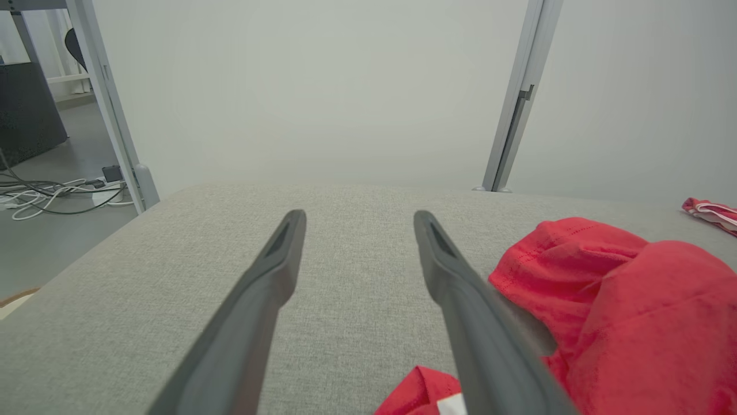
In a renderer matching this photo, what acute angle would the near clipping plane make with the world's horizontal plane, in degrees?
58
